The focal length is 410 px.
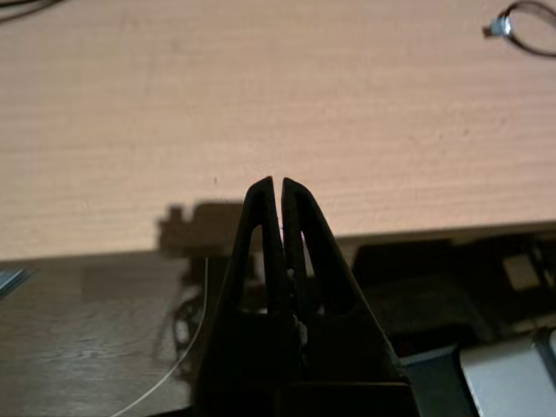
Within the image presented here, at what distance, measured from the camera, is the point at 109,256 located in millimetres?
262

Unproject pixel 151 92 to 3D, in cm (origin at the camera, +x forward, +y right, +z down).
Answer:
(30.4, -9.8, -8.9)

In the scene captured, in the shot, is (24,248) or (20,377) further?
(20,377)

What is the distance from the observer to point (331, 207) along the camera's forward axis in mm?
292

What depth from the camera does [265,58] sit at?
0.325m

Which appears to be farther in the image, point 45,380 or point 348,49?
point 45,380

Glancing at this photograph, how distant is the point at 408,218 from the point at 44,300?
88.6 centimetres

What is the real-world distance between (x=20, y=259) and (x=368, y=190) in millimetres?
246

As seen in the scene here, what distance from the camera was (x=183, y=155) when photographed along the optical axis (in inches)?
11.46

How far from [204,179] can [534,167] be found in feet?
0.822

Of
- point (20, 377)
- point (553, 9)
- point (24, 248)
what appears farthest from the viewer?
point (20, 377)

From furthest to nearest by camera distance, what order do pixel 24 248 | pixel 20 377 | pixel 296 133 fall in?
pixel 20 377 → pixel 296 133 → pixel 24 248

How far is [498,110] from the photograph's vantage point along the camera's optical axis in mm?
335

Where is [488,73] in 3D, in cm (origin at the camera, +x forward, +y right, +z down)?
(34.5, 17.1, -11.1)

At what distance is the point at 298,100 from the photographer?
0.316 metres

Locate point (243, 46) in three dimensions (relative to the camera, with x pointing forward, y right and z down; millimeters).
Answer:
(326, -29, -132)

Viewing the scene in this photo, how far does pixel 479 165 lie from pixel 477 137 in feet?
0.076

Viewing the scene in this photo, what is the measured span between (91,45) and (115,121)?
74mm

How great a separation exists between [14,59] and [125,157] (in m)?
0.126

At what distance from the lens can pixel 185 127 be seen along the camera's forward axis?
0.298 m

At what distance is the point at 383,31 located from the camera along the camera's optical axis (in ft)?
1.136

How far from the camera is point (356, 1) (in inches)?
13.91
